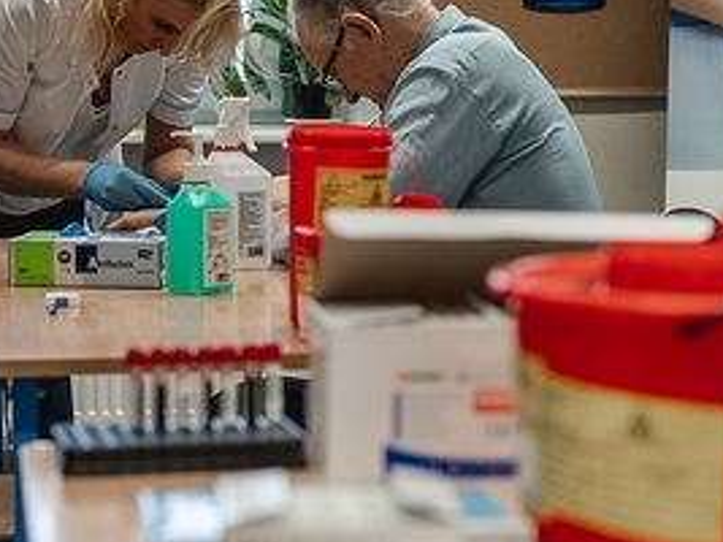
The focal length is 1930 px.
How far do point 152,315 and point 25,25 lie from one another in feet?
2.99

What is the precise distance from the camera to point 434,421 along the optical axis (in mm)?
1194

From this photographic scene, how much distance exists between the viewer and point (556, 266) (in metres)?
1.11

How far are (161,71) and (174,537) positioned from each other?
2408 millimetres

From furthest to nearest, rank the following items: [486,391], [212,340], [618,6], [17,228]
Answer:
1. [618,6]
2. [17,228]
3. [212,340]
4. [486,391]

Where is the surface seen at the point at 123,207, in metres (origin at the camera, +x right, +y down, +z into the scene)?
(-0.37, -0.10, 2.99)

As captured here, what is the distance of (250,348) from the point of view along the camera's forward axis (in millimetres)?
1525

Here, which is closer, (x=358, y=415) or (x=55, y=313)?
(x=358, y=415)

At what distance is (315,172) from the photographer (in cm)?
229

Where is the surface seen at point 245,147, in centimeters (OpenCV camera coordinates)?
(-17, -18, 281)

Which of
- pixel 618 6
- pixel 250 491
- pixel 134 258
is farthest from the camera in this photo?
pixel 618 6

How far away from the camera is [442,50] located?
285 centimetres

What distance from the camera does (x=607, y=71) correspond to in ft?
14.2

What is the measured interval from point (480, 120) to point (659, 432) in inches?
73.8

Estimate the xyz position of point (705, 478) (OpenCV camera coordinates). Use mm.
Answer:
(175, 106, 980)

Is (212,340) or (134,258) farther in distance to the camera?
(134,258)

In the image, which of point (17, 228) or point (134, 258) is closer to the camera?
point (134, 258)

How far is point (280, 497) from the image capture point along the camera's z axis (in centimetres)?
96

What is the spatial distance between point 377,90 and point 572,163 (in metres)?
0.36

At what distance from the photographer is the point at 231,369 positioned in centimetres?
151

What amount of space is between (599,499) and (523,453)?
0.08 metres

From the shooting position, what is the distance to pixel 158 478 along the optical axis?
1.35 metres

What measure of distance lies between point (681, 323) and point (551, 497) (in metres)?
0.13
